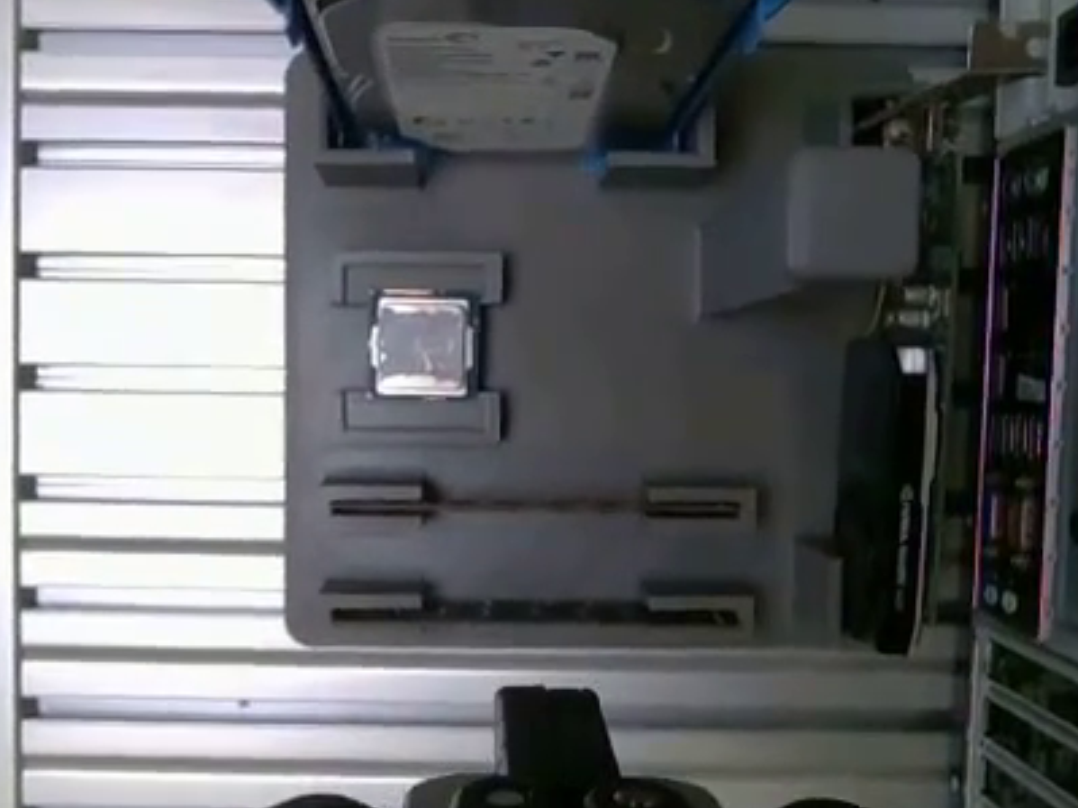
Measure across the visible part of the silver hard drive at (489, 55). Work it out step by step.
True span ≈ 9.8 cm
Opposite edges: (326, 63), (720, 44)
Apparent span = √((720 - 326)² + (63 - 44)²) = 394 px
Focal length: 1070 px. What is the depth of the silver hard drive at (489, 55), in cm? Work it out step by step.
Distance = focal length × true span / apparent span = 1070 × 9.8 / 394 = 26.6 cm
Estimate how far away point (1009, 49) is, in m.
0.248
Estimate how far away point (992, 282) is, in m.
0.361
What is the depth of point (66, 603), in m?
0.382
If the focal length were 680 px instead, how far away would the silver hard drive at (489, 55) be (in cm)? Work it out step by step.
Distance = focal length × true span / apparent span = 680 × 9.8 / 394 = 16.9 cm
